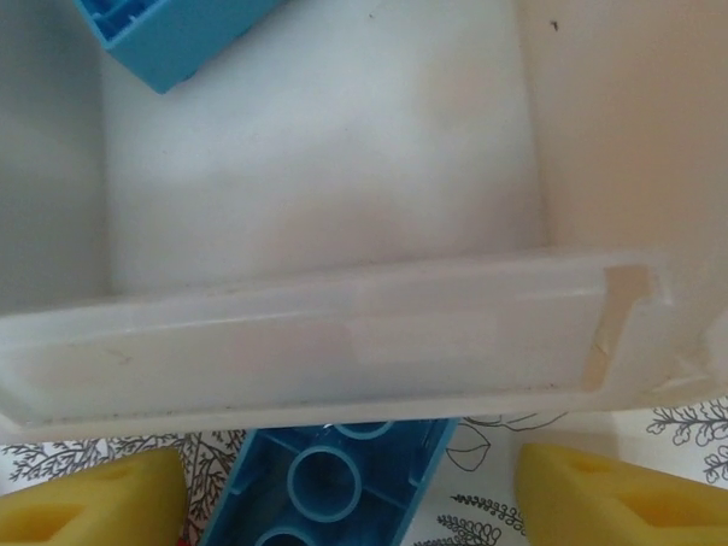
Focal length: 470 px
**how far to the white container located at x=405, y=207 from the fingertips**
~5.5 cm

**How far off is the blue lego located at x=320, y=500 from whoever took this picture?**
~8.4 cm

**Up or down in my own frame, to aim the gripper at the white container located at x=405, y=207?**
Up

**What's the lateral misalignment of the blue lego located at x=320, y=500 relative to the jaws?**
Left: 0.6 cm

